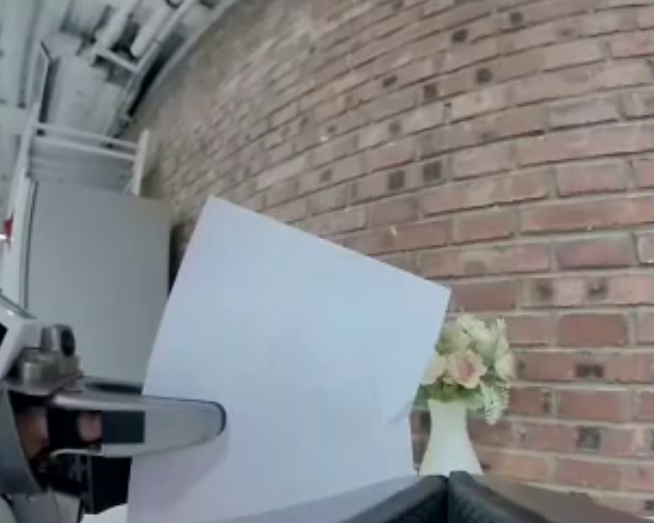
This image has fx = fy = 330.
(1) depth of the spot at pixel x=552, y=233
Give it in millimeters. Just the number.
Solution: 437
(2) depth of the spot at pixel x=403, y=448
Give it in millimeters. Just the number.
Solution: 234
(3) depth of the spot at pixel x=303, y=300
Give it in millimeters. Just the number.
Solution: 254
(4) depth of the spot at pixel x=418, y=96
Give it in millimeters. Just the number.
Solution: 663
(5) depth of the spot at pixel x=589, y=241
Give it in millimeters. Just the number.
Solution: 391
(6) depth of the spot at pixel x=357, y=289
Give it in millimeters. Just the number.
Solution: 262
